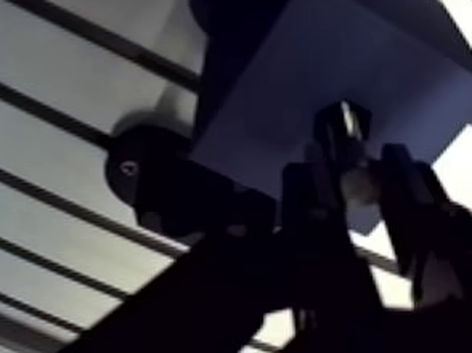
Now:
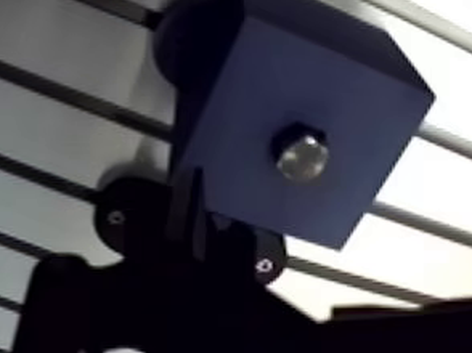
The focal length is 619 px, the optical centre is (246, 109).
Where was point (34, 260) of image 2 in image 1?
[39, 204]
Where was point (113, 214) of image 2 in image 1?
[126, 163]
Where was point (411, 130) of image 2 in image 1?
[465, 121]
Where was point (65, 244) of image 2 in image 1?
[72, 190]
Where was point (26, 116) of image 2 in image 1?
[43, 50]
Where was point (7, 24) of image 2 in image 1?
out of view
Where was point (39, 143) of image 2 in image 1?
[54, 80]
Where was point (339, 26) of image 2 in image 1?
out of view
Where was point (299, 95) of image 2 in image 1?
[353, 65]
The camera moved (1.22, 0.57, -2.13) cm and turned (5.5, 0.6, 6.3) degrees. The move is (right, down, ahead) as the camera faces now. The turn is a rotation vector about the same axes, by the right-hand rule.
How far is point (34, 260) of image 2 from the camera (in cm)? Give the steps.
Match in image 1: (39, 204)
Lens distortion: too large to triangulate
Estimated depth ≈ 32.5 cm
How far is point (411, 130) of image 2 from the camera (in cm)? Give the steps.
Match in image 1: (465, 121)
Lens distortion: too large to triangulate
Estimated depth ≈ 21.7 cm
